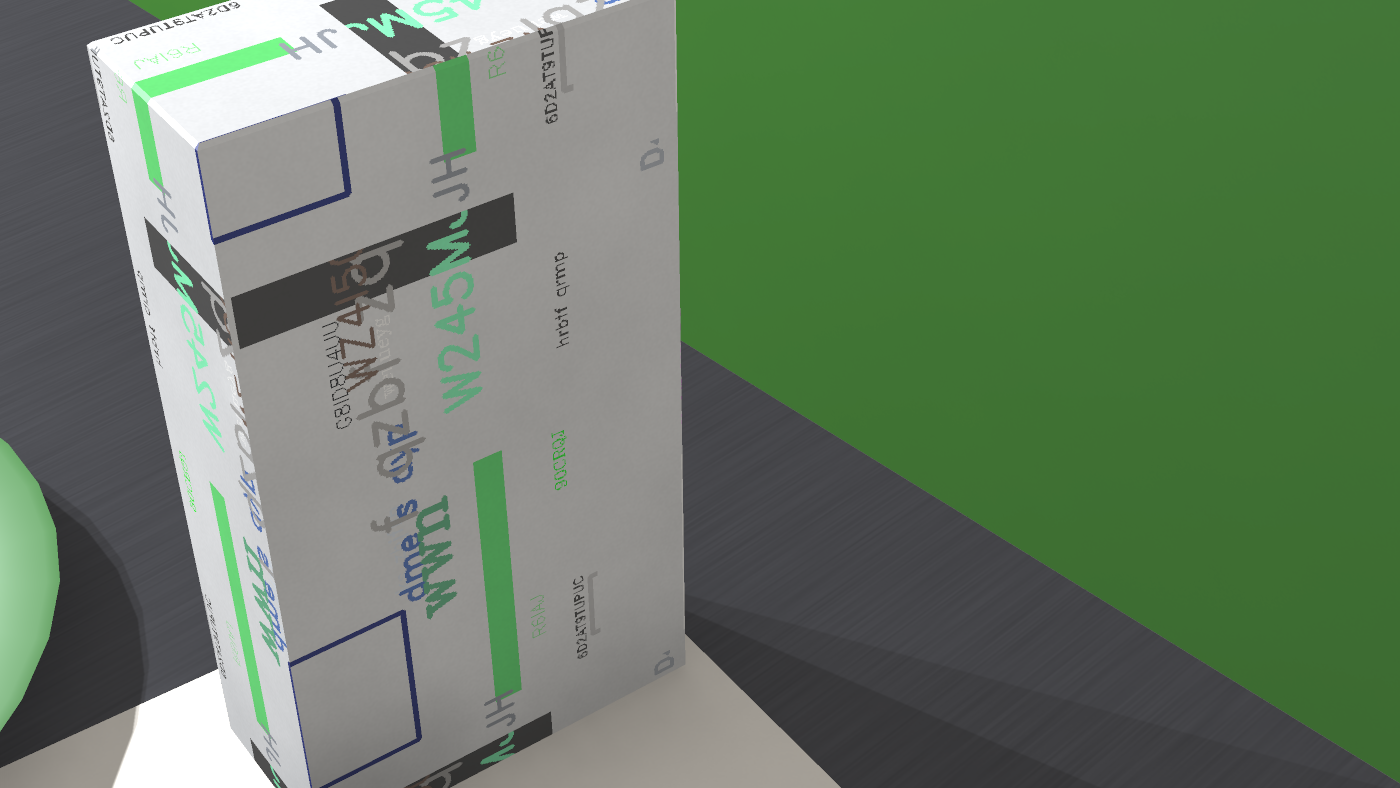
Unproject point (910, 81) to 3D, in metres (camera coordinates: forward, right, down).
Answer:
(0.609, 0.063, -0.093)

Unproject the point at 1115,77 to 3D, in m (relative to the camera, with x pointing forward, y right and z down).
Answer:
(0.550, 0.112, -0.085)

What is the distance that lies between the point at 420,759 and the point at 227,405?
103 millimetres

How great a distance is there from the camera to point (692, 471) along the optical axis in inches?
20.56

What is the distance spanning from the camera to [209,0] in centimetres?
92.1

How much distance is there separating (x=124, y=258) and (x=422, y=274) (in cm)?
27.1

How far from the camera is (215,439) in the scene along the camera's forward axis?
0.373 meters

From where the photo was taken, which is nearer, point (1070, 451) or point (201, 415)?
point (201, 415)

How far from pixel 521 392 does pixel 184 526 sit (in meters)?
0.154

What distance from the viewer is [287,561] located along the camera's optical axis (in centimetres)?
37.5

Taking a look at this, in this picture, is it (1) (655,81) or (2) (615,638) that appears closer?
(1) (655,81)

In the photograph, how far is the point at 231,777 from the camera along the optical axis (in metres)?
0.440

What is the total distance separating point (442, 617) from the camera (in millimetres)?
408

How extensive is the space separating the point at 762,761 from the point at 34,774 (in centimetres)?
15.8

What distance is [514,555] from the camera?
1.351 ft

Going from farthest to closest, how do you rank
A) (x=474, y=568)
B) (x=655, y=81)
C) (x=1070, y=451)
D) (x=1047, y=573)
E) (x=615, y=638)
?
(x=1070, y=451) → (x=1047, y=573) → (x=615, y=638) → (x=474, y=568) → (x=655, y=81)

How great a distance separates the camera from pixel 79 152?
651 mm

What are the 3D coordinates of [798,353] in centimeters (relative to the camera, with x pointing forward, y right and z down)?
(70.9, 3.4, -1.4)

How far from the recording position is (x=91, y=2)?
2.410ft

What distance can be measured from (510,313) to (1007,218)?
0.262 metres

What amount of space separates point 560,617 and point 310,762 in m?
0.060

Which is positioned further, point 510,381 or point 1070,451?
point 1070,451

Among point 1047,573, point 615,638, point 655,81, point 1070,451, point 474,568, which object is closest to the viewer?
point 655,81
